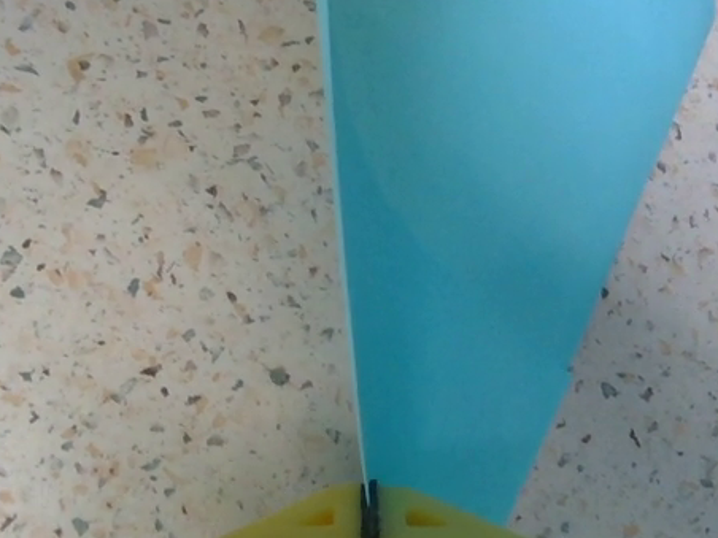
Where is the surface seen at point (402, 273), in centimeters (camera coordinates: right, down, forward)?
(0.9, 0.1, 12.6)

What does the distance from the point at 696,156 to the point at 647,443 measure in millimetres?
70

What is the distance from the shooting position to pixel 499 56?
0.139 meters

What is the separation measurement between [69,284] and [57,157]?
23 mm

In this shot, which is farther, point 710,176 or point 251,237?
point 710,176

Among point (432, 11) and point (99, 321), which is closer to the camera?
point (99, 321)

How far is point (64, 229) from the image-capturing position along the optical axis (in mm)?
111

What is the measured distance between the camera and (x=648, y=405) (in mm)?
135

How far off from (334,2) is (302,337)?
0.070 meters

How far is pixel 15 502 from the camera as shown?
10.2cm

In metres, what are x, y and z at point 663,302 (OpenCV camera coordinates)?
(0.069, 0.008, 0.140)

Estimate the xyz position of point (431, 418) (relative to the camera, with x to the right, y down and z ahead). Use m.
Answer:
(0.014, 0.030, 0.122)

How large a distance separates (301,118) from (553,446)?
0.085 m

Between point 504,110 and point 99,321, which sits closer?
point 99,321

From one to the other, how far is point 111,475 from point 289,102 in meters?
0.077

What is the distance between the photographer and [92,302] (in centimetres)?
11.0

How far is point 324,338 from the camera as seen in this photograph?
120mm

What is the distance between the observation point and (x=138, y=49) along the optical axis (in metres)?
0.120

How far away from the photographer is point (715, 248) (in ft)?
0.482

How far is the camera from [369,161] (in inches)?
5.07
